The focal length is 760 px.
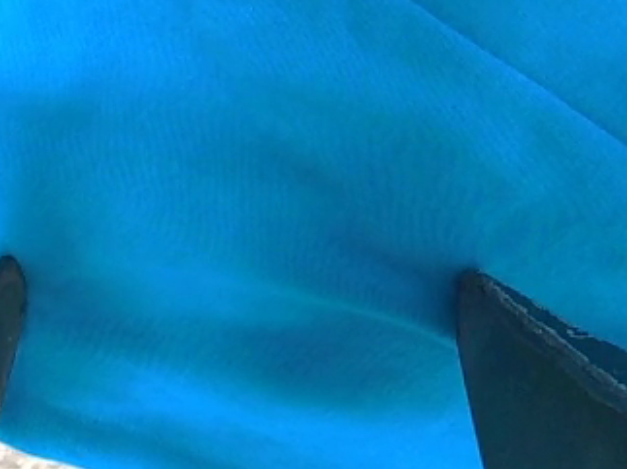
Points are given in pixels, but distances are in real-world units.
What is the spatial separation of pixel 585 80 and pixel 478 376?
0.055 meters

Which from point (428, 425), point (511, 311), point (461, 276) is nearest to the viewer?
point (511, 311)

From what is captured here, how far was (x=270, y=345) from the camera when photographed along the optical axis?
156 mm

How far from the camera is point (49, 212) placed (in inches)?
5.51

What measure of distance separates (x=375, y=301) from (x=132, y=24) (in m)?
0.070

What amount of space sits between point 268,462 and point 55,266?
68mm

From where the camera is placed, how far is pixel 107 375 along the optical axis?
160mm

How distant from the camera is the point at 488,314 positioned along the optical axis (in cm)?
13.2

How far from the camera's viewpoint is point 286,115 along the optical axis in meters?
0.131

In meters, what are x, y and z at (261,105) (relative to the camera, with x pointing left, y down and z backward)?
(0.009, -0.022, -0.130)

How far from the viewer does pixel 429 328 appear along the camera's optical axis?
15.6cm

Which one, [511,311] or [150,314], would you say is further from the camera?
[150,314]

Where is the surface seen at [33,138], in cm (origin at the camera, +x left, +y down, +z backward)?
(5.0, -1.7, -13.2)

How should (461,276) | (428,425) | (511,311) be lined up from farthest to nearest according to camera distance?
(428,425), (461,276), (511,311)

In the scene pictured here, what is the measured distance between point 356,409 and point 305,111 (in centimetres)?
6.9

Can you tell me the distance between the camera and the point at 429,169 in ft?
0.449

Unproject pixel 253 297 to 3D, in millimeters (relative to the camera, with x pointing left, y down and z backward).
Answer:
(12, 12, -150)

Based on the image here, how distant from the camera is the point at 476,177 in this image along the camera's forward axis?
5.43 inches

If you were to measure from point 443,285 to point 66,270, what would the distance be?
0.242 feet

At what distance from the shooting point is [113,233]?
0.142 m

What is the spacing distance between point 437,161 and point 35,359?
0.302ft

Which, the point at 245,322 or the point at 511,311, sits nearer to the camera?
the point at 511,311
